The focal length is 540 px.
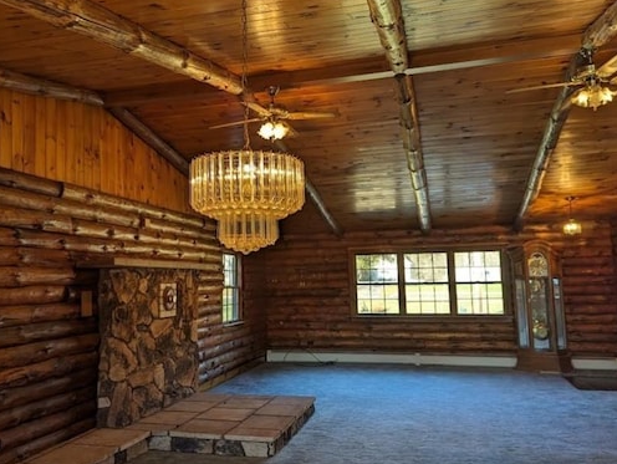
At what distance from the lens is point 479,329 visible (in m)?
10.4

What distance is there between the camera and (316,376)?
9267 mm

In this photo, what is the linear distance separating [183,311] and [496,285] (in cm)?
656

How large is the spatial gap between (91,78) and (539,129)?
17.3 feet

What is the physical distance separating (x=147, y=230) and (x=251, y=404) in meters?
2.53

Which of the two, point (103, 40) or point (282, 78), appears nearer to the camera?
point (103, 40)

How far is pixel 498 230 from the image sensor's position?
10.5 meters

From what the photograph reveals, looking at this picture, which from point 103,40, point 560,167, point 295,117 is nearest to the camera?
point 103,40

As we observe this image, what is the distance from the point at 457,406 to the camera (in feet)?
22.8

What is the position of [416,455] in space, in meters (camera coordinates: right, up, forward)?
(0.98, -2.05, 4.97)

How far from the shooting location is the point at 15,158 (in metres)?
4.69

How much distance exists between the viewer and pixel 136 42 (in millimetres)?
4078

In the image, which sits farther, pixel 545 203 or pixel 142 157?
pixel 545 203

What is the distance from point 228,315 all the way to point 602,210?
6.83 meters

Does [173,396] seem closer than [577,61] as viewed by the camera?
No

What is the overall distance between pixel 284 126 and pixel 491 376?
21.7 ft

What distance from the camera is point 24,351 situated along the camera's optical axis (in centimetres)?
459

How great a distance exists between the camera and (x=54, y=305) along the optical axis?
16.4 ft

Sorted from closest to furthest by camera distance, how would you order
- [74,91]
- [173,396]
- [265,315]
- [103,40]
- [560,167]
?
[103,40], [74,91], [173,396], [560,167], [265,315]

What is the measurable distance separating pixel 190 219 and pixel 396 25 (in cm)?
476

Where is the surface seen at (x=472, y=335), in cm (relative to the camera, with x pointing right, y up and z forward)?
(310, -197, 1041)

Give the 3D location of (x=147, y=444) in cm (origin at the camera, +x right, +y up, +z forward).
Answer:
(-155, -204, 510)

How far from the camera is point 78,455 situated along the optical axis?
14.6 ft
